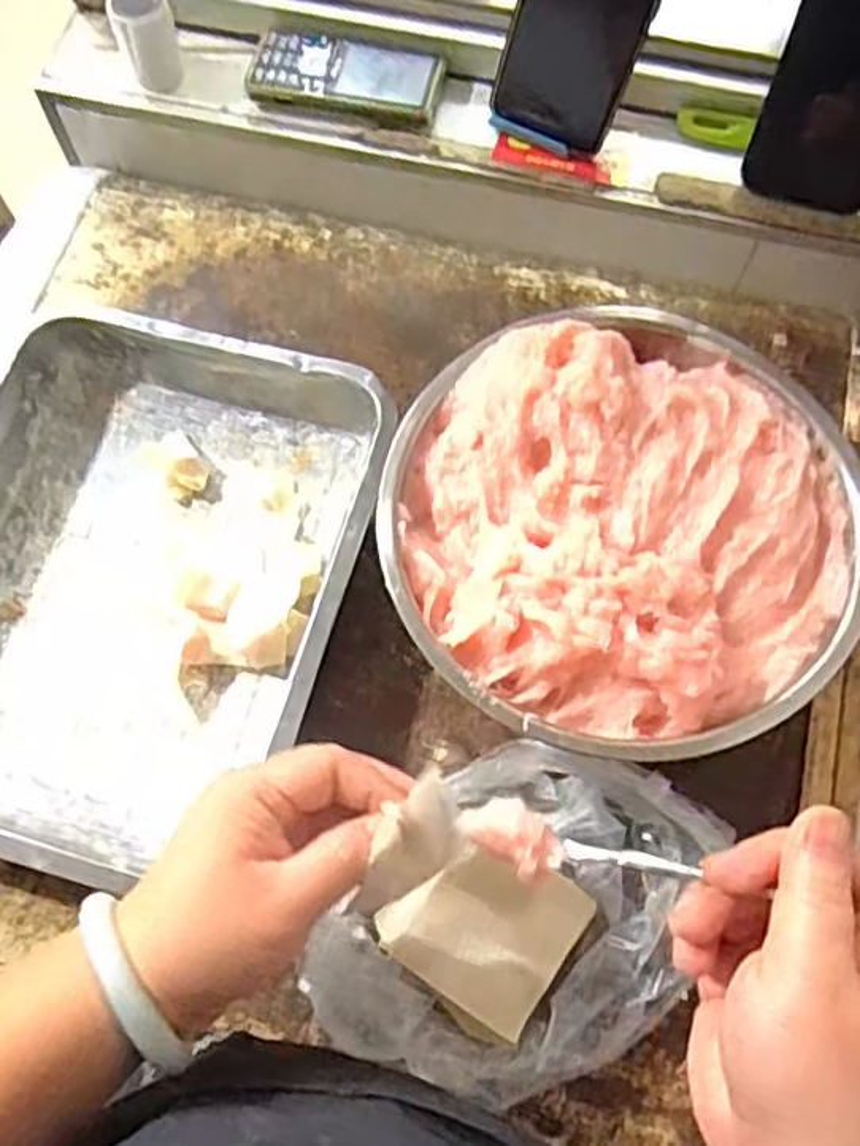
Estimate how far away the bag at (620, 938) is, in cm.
43.3
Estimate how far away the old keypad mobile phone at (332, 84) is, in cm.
60.0
